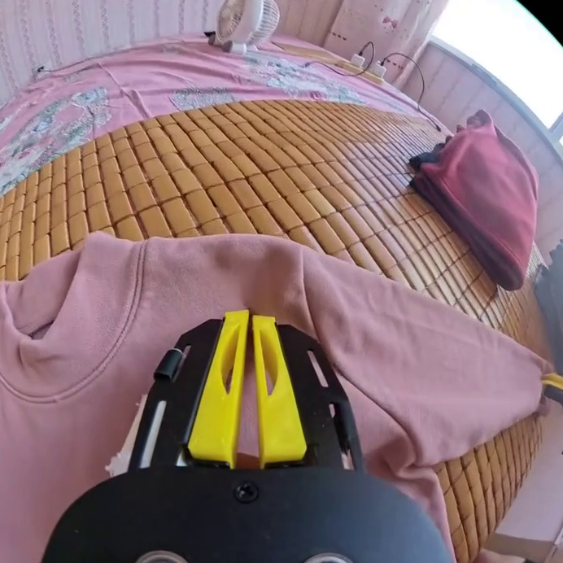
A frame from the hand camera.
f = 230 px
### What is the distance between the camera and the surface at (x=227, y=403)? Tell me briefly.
The depth at the surface at (x=227, y=403) is 68 mm.

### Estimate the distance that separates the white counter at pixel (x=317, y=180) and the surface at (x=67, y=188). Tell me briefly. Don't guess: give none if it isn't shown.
none

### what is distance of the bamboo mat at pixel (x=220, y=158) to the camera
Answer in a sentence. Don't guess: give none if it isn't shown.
In this image, the depth of the bamboo mat at pixel (x=220, y=158) is roughly 278 mm.

